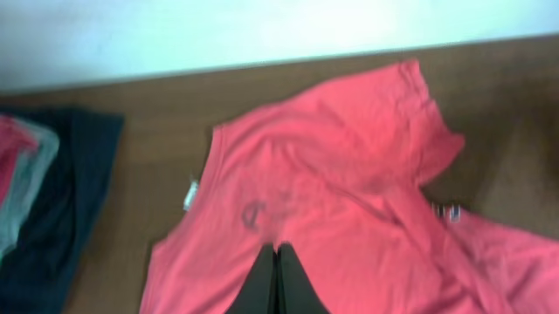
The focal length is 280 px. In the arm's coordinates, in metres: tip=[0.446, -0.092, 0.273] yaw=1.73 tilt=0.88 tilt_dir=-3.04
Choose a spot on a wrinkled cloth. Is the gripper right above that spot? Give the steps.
Wrinkled cloth: pixel (37, 269)
Going straight down, the gripper lands at: (264, 278)
Gap right in the image ~ -0.251 m
Gap up in the image ~ 0.006 m
Image right, in the arm's axes = (cos(yaw), sin(yaw)) = (cos(1.73), sin(1.73)) = (-0.159, 0.987)
Image up, in the arm's axes = (-sin(yaw), cos(yaw)) = (-0.987, -0.159)
Move = gap right * image right + gap up * image up = -0.251 * (-0.159, 0.987) + 0.006 * (-0.987, -0.159) = (0.034, -0.249) m
Goal = tip + move = (0.446, -0.092) + (0.034, -0.249) = (0.480, -0.341) m
Length of the move = sqrt(0.034**2 + (-0.249)**2) = 0.251 m
Lined up (within 0.02 m)? 0.251 >= 0.02, so no
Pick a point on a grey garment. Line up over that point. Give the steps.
Grey garment: pixel (33, 160)
Going straight down, the gripper lands at: (264, 278)
Gap right in the image ~ -0.274 m
Gap up in the image ~ 0.122 m
Image right, in the arm's axes = (cos(yaw), sin(yaw)) = (cos(1.73), sin(1.73)) = (-0.159, 0.987)
Image up, in the arm's axes = (-sin(yaw), cos(yaw)) = (-0.987, -0.159)
Move = gap right * image right + gap up * image up = -0.274 * (-0.159, 0.987) + 0.122 * (-0.987, -0.159) = (-0.077, -0.290) m
Goal = tip + move = (0.446, -0.092) + (-0.077, -0.290) = (0.369, -0.382) m
Length of the move = sqrt((-0.077)**2 + (-0.290)**2) = 0.300 m
Lined up to begin with (within 0.02 m)? 0.300 >= 0.02, so no
